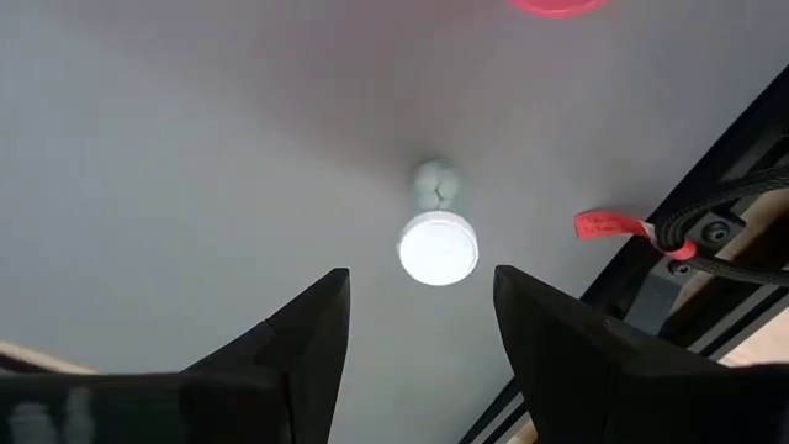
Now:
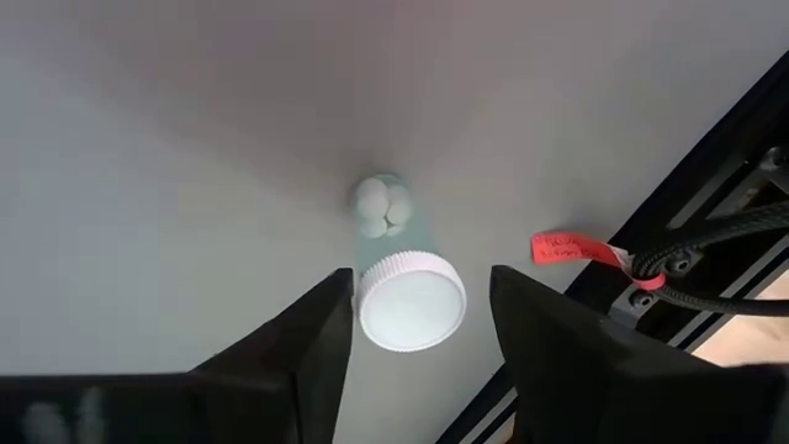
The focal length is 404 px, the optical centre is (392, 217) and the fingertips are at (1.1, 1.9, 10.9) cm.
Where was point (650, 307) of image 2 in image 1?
[690, 276]
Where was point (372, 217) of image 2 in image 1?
[426, 191]
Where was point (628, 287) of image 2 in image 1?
[662, 258]
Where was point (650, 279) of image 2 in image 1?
[676, 249]
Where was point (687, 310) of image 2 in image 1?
[740, 282]
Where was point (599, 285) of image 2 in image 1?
[639, 256]
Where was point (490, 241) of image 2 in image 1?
[533, 221]
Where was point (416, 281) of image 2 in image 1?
[439, 229]
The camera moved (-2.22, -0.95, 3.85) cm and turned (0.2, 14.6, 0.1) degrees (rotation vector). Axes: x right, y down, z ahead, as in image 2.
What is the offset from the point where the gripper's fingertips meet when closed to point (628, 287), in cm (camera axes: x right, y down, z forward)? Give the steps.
In image 1: (662, 258)
Lens distortion: small
Without the rotation = (662, 258) rotated by (-0.2, -14.6, -0.1) degrees = (532, 254)
Shift in x = 532 − 628 = -96 px
Pixels from centre = 532 − 392 = 140 px
Depth = (focal length × move right − pixels from centre × move ahead) / shift = (404 × (-2.22) − 140 × 3.85) / (-96) = (-896.88 − 539) / (-96) = -1435.88 / (-96) = 15.0 cm
Right of the camera = (x − centre x) × depth / focal length = (628 − 392) × 15.0 / 404 = 8.8 cm
Down from the camera = (y − centre y) × depth / focal length = (287 − 217) × 15.0 / 404 = 2.6 cm
Offset = (right, down, depth) − fingertips = (8.8, 2.6, 15.0) − (1.1, 1.9, 10.9) = (7.7, 0.7, 4.1) cm
Between the fingers? no
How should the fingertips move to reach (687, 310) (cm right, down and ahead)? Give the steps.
In image 1: (740, 282)
Lens distortion: small
Without the rotation = (740, 282) rotated by (-0.2, -14.6, -0.1) degrees = (590, 273)
Shift in x = 590 − 687 = -97 px
Pixels from centre = 590 − 392 = 198 px
Depth = (focal length × move right − pixels from centre × move ahead) / shift = (404 × (-2.22) − 198 × 3.85) / (-97) = (-896.88 − 762.3) / (-97) = -1659.18 / (-97) = 17.1 cm
Right of the camera ≈ 12.7 cm
Down from the camera ≈ 4.0 cm
Offset = (right, down, depth) − fingertips = (12.7, 4.0, 17.1) − (1.1, 1.9, 10.9) = (11.6, 2.1, 6.2) cm
Between the fingers? no
